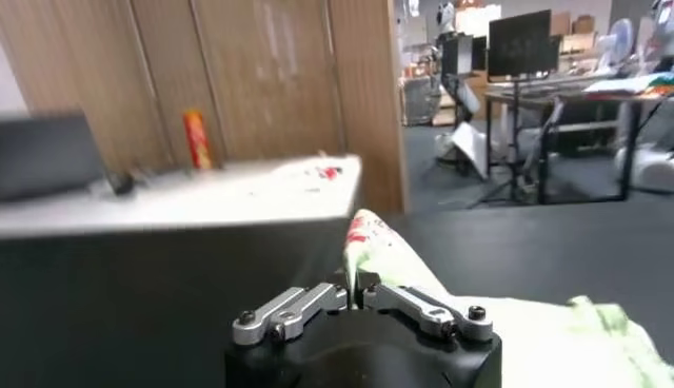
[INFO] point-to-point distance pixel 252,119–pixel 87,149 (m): 0.57
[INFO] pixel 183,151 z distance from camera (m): 1.52
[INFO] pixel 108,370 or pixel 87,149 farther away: pixel 87,149
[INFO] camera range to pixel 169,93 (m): 1.46
